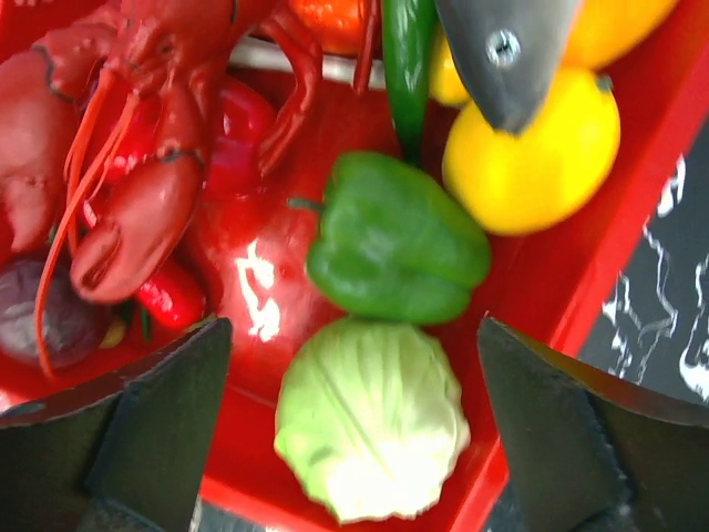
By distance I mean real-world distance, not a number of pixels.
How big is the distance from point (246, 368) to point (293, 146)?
0.460ft

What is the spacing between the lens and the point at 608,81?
0.157 meters

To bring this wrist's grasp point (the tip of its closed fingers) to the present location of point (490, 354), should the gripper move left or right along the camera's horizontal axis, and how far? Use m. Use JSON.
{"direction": "right", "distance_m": 0.042}

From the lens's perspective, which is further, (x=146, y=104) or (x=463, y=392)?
(x=463, y=392)

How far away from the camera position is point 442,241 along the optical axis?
0.612 feet

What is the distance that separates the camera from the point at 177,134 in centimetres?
17.4

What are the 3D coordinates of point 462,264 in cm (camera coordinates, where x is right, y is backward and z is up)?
(4.6, -19.2, 0.3)

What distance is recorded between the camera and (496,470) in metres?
0.192

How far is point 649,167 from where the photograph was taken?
16.3 cm

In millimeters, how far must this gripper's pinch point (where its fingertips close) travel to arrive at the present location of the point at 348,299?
47

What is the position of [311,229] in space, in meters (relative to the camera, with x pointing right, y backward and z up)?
(-0.028, -0.254, 0.024)

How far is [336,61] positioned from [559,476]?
19.9 cm

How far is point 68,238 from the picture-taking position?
0.188 m

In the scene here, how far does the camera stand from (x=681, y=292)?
24.5cm

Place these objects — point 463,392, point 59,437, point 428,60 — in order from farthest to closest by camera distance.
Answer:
1. point 463,392
2. point 428,60
3. point 59,437

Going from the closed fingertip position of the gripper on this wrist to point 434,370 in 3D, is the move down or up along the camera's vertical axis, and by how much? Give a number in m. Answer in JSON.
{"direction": "down", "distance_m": 0.027}

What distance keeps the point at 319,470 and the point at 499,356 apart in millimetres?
103

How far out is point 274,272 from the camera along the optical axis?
0.859ft

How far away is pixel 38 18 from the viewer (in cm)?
18.8

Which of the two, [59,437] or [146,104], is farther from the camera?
[146,104]

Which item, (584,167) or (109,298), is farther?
(109,298)

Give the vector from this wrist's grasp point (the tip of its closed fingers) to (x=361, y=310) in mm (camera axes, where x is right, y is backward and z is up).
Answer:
(3, -51, 1)

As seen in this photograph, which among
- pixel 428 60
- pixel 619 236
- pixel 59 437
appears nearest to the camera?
pixel 59 437

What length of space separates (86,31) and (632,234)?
22.3cm

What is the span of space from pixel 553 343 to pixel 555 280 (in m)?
0.029

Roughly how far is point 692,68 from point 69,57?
23.0 centimetres

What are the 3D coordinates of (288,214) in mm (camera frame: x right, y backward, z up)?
(-41, -254, 33)
